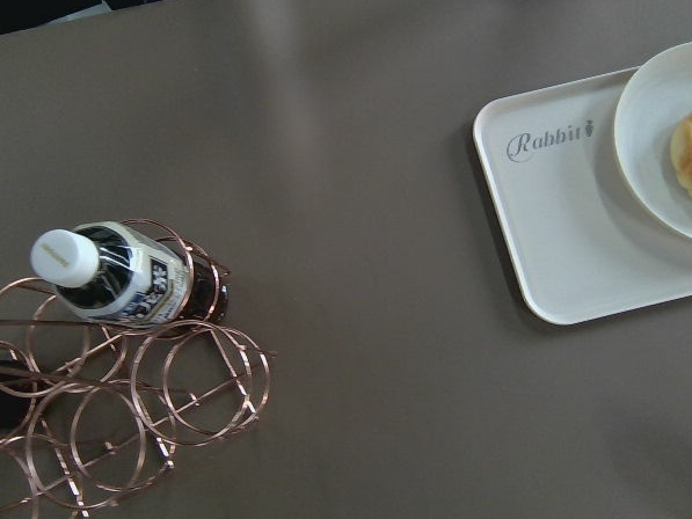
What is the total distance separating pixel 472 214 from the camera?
1.631 ft

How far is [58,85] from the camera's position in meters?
0.56

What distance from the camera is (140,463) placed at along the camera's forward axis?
465 mm

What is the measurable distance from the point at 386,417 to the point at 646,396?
22.1 centimetres

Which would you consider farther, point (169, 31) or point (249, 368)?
point (169, 31)

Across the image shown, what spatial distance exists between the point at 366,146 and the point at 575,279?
0.23 meters

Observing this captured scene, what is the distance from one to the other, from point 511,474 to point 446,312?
145mm

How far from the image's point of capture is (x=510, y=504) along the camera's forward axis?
0.44 meters

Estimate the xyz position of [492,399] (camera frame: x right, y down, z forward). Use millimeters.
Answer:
(126, 120, 460)

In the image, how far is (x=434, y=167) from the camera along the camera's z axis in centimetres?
51.1

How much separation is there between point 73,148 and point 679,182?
1.879ft

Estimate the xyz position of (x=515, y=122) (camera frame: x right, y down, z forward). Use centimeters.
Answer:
(16.1, -13.1, 51.3)

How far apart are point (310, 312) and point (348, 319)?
0.116 feet

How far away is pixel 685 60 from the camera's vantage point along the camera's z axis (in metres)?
0.49

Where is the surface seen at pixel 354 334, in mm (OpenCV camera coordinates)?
(7, 67, 481)

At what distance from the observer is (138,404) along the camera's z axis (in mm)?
474

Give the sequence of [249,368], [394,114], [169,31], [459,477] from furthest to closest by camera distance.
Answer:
[169,31] > [394,114] > [249,368] > [459,477]

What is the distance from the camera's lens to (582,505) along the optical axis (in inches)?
17.19

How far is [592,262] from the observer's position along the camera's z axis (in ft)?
1.57

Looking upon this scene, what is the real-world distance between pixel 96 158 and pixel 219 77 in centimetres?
14.6

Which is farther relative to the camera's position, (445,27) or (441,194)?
(445,27)

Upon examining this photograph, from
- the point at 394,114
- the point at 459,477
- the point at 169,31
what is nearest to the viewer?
the point at 459,477
